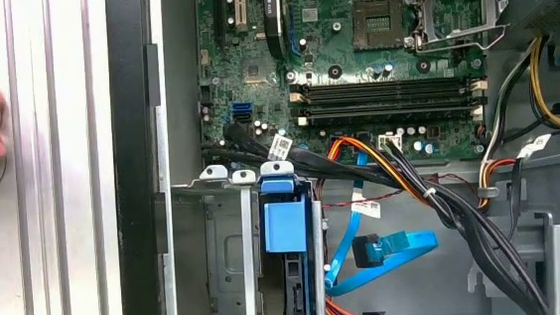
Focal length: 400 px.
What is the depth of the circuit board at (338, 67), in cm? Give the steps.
Physical size ≈ 24.4 cm
Endpoints: (200, 67), (484, 67)
Apparent size = 484 − 200 = 284 px
Distance = focal length × physical size ÷ apparent size = 400 × 24.4 ÷ 284 = 34.4 cm
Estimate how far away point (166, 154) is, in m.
0.202
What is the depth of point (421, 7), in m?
0.325
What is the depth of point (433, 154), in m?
0.335
